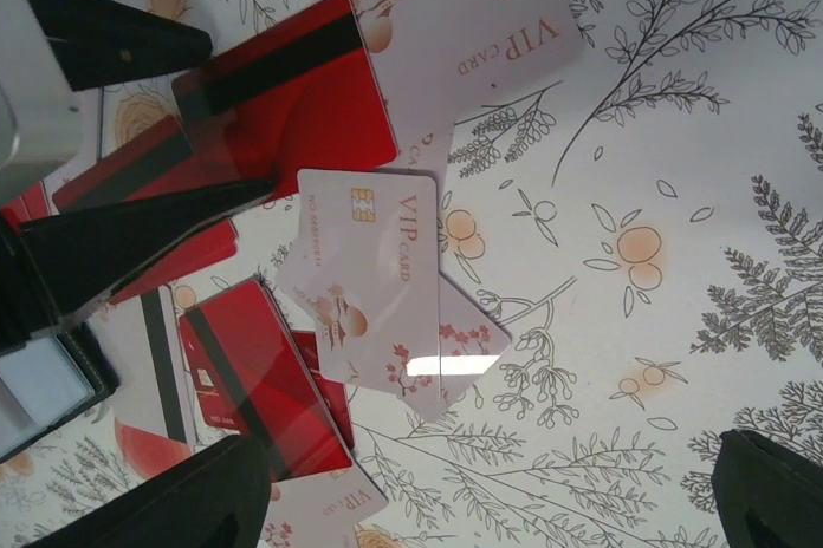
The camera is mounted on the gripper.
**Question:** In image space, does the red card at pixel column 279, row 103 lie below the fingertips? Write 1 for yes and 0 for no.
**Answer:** 0.

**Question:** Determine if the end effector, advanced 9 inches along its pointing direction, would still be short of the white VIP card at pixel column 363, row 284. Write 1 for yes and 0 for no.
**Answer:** 0

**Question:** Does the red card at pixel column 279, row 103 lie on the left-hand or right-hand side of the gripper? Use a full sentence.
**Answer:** The side of the gripper that the red card at pixel column 279, row 103 is on is the left.

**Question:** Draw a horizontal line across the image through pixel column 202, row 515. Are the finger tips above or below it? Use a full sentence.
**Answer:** In the image, the finger tips are above pixel column 202, row 515.

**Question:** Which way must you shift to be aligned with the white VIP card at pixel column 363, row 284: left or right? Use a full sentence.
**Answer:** The white VIP card at pixel column 363, row 284 is positioned to the gripper's left.

